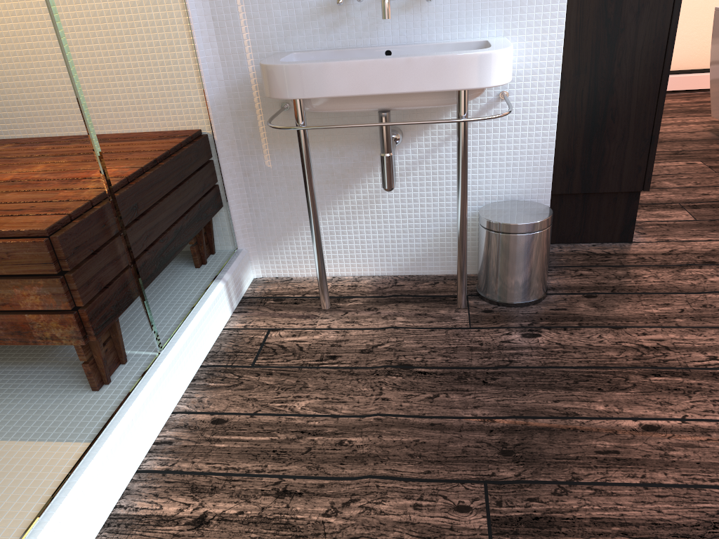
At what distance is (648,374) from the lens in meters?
1.56

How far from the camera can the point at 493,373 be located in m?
1.61

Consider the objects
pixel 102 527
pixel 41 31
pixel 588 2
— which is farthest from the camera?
pixel 588 2

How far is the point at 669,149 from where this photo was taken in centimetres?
338

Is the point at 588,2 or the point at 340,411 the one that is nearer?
the point at 340,411

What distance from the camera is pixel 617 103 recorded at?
204 cm

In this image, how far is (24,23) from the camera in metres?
1.08

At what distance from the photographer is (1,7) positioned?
1.02 m

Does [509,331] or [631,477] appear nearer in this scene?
[631,477]

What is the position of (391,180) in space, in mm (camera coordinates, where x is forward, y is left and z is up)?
(1707, -88, 314)

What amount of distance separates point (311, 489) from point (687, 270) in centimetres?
148

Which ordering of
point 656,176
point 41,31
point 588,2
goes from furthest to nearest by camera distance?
1. point 656,176
2. point 588,2
3. point 41,31

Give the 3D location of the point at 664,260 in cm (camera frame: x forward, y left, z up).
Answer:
(213, -105, 12)

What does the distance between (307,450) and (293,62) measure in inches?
37.5

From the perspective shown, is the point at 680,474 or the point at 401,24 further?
the point at 401,24

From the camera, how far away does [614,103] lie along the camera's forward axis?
2.04m

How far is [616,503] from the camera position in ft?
3.96

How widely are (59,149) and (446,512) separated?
101cm

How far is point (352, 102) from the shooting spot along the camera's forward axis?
1620mm

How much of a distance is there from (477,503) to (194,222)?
1089 millimetres

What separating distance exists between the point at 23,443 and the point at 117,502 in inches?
12.5

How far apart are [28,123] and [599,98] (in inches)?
67.0

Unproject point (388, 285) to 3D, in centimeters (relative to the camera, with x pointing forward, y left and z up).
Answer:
(211, -10, 3)
